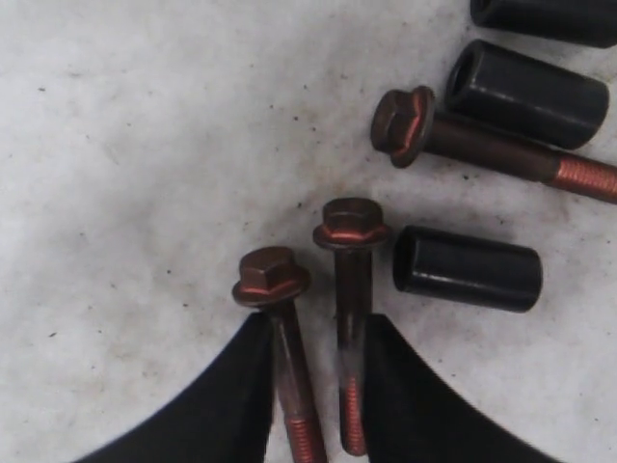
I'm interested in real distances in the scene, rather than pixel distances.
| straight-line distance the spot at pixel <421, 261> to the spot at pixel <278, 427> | 2.7 in |
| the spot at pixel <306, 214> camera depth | 5.0 in |
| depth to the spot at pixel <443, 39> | 4.8 in |
